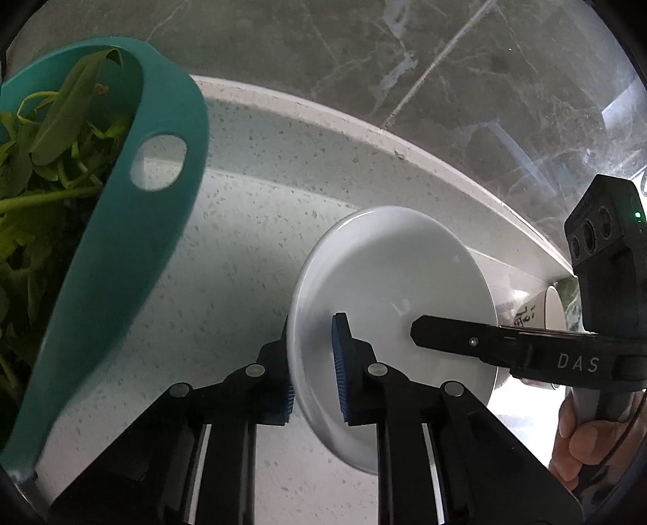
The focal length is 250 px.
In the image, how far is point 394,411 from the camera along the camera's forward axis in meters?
0.053

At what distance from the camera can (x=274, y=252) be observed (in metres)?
0.125

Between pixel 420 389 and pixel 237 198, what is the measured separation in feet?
0.384

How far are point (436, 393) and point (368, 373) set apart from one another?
2.2cm

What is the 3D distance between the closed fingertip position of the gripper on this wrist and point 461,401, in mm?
87

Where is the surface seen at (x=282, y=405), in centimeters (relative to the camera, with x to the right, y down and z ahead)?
(-0.9, 4.1, 6.2)

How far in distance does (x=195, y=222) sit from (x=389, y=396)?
111 mm

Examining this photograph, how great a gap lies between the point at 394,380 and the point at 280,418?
0.110 feet

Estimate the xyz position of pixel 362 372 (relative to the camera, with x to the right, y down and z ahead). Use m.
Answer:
(0.014, 0.034, 0.071)

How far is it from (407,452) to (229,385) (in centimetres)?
5.1

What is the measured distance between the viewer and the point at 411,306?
0.438ft

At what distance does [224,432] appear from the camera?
0.155ft

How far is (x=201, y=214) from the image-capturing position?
0.116 metres

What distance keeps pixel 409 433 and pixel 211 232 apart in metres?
0.114

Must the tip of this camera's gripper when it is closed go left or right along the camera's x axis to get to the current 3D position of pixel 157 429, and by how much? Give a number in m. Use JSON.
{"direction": "left", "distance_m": 0.040}

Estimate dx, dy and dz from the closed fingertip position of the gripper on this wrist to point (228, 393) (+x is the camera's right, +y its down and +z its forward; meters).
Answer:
(-0.024, 0.002, -0.071)

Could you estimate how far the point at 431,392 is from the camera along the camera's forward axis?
62 mm

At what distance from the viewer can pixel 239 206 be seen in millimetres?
123

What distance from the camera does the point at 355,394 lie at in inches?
2.53

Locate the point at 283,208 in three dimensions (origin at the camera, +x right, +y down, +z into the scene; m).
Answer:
(-0.017, -0.027, 0.129)

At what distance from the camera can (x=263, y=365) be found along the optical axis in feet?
0.245
